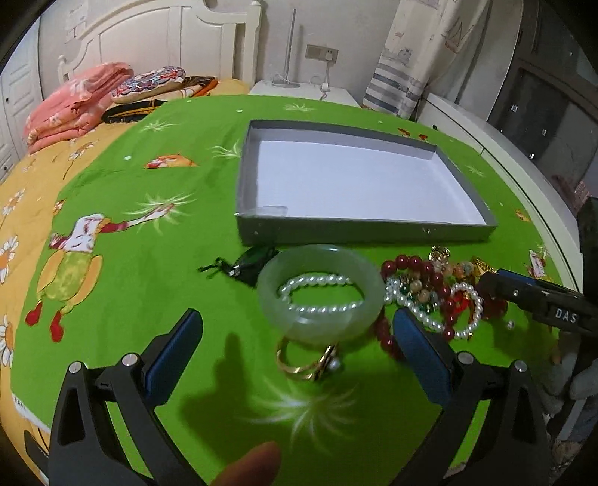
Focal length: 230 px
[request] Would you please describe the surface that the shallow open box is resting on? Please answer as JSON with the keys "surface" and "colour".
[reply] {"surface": "patterned fabric", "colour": "mostly green"}
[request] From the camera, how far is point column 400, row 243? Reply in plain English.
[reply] Point column 400, row 243 sits about 0.202 meters away.
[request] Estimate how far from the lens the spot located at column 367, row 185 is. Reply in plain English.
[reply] Roughly 0.245 meters from the viewpoint.
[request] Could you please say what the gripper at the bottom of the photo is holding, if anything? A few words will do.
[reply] Nothing; its jaws are open
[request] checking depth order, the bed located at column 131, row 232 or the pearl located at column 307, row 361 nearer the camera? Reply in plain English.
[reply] The pearl sits closer.
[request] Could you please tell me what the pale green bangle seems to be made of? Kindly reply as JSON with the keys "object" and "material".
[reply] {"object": "pale green bangle", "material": "jade or a similar polished stone"}
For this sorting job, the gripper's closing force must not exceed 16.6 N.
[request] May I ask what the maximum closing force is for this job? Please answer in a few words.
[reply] 16.6 N
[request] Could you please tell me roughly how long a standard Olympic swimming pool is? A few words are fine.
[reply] 50 metres
